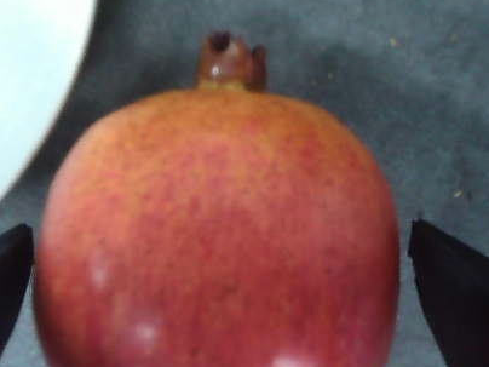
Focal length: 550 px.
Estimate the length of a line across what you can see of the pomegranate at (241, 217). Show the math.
Real size: about 6.5 cm
Edge pixels: (44, 217), (395, 217)
Size in the image = 395 - 44 = 351 px
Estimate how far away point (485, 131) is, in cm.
15.1
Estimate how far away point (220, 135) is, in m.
0.095
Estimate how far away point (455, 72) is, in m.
0.152
